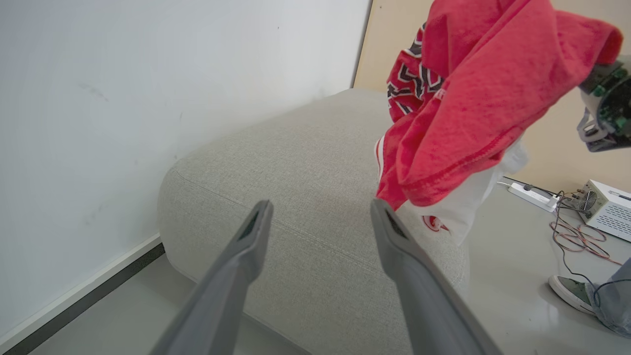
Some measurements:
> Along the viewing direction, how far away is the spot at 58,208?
~39 centimetres
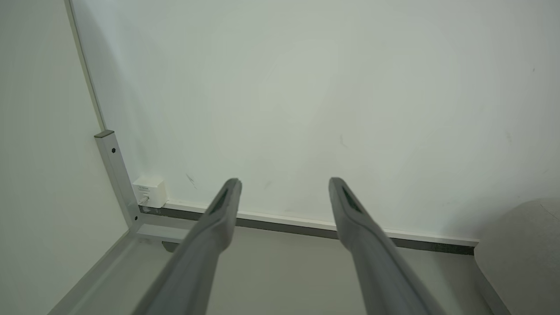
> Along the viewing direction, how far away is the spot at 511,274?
~45 centimetres
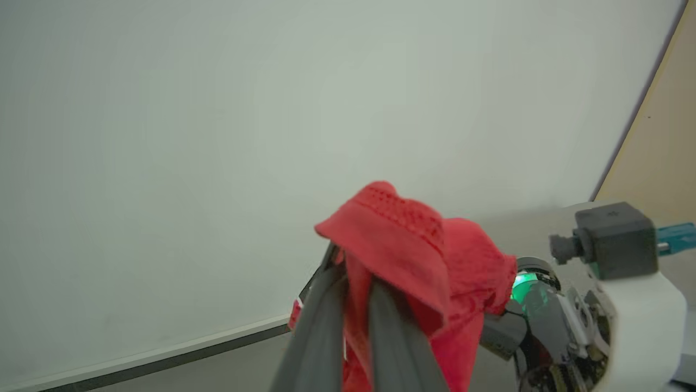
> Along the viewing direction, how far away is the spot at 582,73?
~84 centimetres
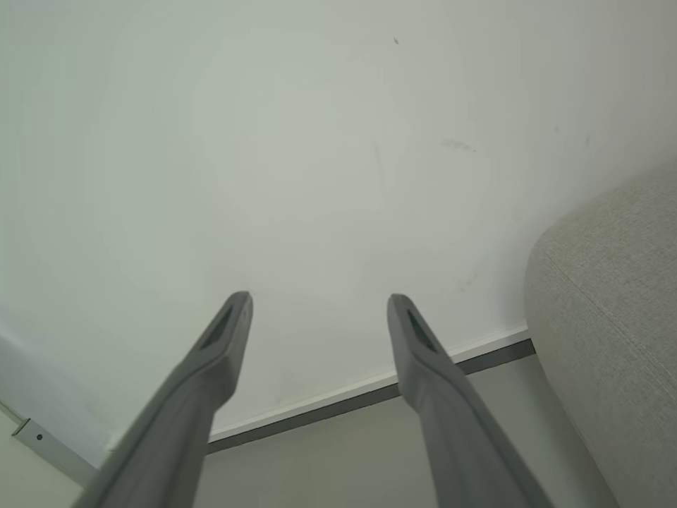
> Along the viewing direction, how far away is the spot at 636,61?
~46 centimetres
